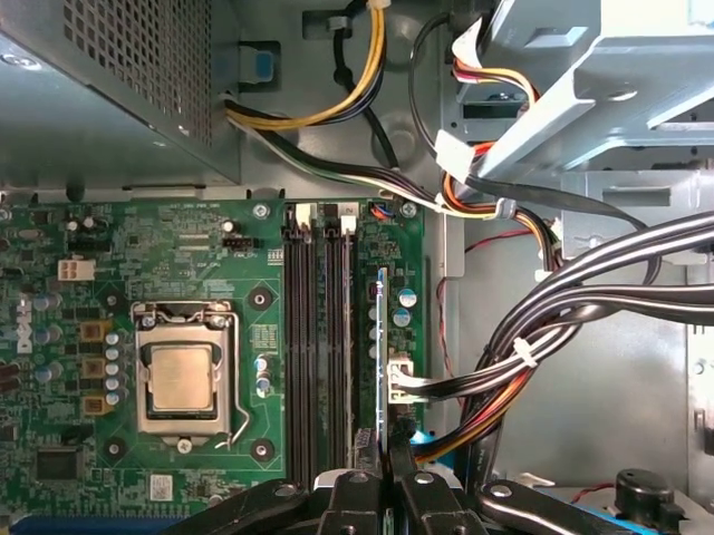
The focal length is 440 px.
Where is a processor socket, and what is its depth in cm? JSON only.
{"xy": [184, 379], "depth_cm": 21.5}
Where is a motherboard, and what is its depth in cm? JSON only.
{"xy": [179, 240], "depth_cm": 22.2}
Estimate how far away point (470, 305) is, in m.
0.233
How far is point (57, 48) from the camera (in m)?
0.094
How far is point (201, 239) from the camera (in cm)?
22.1
